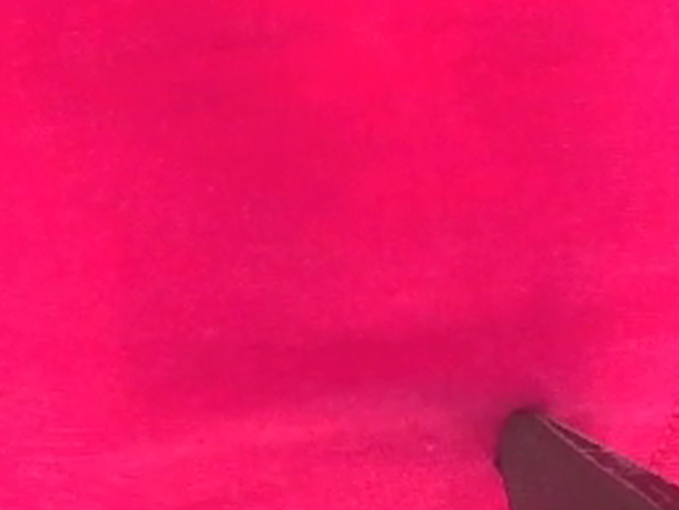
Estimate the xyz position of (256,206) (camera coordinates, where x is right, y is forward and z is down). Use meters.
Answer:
(-0.011, 0.131, -0.006)

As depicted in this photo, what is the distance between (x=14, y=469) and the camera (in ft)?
0.488

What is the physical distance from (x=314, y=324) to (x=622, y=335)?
1.59 inches

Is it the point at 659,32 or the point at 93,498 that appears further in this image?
the point at 93,498

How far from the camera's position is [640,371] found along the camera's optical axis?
0.142 m

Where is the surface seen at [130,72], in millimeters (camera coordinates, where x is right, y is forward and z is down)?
(-26, 124, -22)

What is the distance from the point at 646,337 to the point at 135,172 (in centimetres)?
7.0

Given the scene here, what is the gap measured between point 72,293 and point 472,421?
58 mm

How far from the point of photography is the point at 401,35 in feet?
0.402

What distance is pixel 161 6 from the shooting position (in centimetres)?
12.1

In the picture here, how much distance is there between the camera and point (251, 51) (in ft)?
0.403

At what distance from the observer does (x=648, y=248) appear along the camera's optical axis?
0.135 metres

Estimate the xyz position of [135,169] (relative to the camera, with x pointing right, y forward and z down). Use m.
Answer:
(-0.026, 0.129, -0.011)

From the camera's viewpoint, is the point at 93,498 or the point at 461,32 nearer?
the point at 461,32

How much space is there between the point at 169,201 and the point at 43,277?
21 millimetres

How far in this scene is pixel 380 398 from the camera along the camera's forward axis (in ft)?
0.469

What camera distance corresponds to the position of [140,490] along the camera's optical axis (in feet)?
0.490

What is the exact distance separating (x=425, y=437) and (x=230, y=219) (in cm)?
4.2

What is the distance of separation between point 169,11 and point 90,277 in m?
0.037

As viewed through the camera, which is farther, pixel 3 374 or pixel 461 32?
pixel 3 374

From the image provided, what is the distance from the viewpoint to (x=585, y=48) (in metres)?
0.124
